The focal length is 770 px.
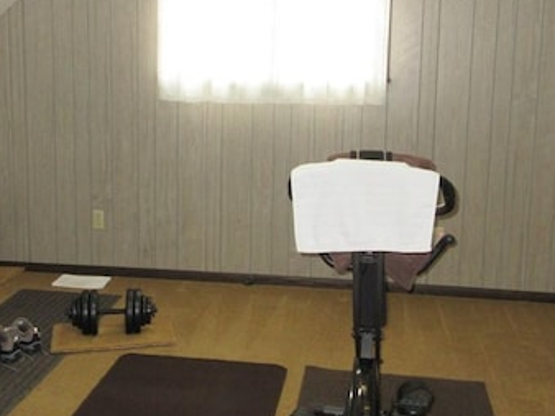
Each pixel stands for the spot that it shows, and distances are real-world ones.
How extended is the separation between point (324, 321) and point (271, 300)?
0.44 meters

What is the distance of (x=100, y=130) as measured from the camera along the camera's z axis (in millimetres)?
4779

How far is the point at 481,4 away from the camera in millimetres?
4366

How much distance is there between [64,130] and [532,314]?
9.91 ft

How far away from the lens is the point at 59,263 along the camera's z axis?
4.99 m

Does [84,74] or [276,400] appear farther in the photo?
[84,74]

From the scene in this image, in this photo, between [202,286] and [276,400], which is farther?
[202,286]

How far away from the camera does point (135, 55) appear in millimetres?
4649

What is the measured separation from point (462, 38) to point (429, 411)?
221 centimetres

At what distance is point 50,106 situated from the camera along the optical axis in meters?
4.78

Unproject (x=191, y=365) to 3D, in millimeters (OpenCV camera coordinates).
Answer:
(-406, 735, 3627)

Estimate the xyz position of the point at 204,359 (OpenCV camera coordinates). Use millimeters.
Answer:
(-352, 720, 3712)

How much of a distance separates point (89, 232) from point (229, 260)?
3.05 ft

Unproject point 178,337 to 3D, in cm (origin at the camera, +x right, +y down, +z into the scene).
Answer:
(-51, 66, 395)

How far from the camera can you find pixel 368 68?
4.40 meters

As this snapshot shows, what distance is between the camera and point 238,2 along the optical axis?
442 cm

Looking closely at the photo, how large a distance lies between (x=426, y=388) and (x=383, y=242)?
117 cm

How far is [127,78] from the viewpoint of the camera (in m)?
4.68

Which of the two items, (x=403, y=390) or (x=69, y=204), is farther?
(x=69, y=204)

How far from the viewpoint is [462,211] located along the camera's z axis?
15.1 feet

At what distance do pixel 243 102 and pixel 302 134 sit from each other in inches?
15.9
